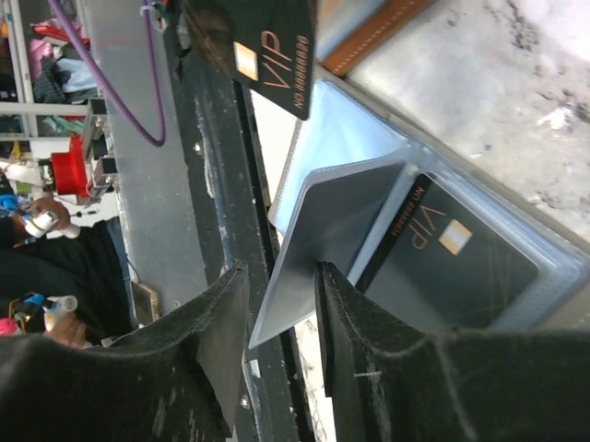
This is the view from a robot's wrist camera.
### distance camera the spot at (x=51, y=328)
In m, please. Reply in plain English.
The camera sees the spot at (x=51, y=328) at a depth of 0.851 m.

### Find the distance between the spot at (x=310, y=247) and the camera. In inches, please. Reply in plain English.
The spot at (x=310, y=247) has a depth from the camera of 5.3 in.

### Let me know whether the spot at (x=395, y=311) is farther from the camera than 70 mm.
yep

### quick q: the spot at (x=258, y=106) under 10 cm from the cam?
nope

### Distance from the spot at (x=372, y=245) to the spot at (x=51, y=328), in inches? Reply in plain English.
From the spot at (x=51, y=328) to the spot at (x=372, y=245) it is 37.8 in.

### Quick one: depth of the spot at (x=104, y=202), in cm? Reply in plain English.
The spot at (x=104, y=202) sits 97.4 cm from the camera.

